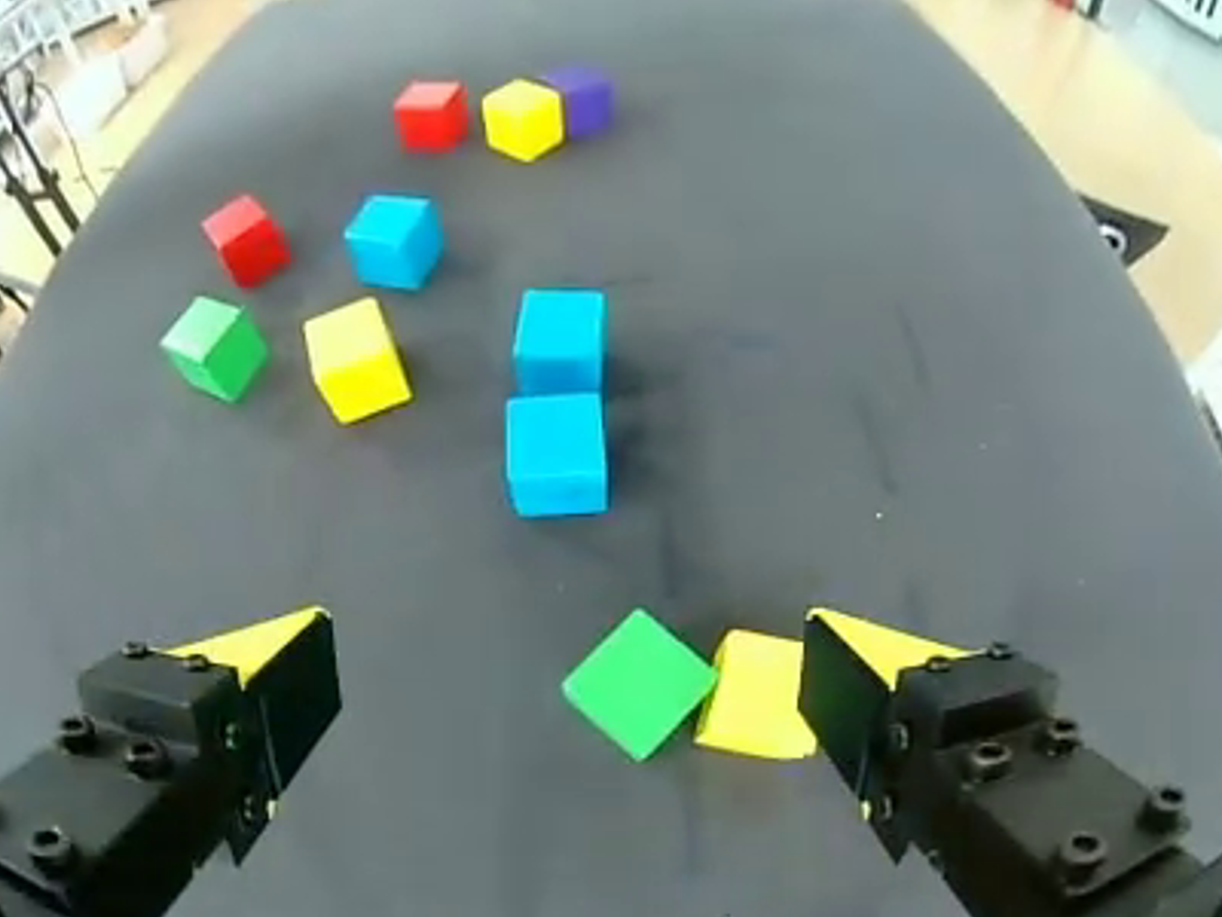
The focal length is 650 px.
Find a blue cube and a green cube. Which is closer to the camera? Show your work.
Blue cube: at (554, 432), depth ≈ 20.0 cm
Green cube: at (643, 683), depth ≈ 15.5 cm
Compare the depths: 15.5 < 20.0
Answer: green cube
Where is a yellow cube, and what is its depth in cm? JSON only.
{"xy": [349, 346], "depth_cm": 22.2}
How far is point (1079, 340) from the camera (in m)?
0.252
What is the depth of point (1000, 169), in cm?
33.1
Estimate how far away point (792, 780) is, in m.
0.160
